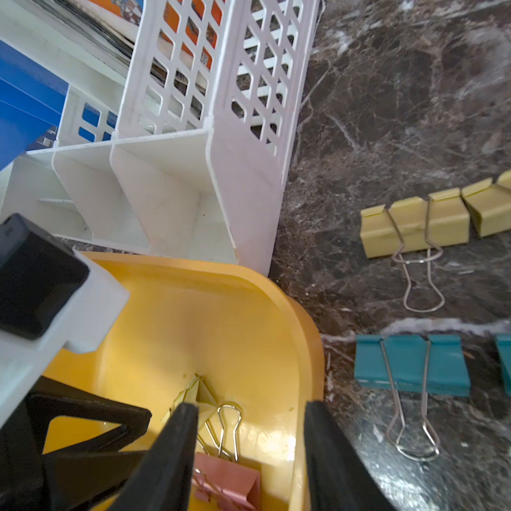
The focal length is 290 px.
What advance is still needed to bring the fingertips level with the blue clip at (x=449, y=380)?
Roughly 3.4 centimeters

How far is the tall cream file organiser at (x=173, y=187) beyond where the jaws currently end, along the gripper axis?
Roughly 16.6 centimeters

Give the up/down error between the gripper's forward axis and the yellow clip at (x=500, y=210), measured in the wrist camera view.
Up by 4.6 centimeters

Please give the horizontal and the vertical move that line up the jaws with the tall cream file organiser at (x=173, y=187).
Left by 6.0 centimeters, up by 3.2 centimeters

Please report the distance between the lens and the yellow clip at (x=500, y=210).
Roughly 13.4 centimeters

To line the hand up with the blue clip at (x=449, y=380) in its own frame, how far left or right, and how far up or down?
Right by 9.5 centimeters, down by 2.0 centimeters

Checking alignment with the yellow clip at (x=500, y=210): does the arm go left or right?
Right

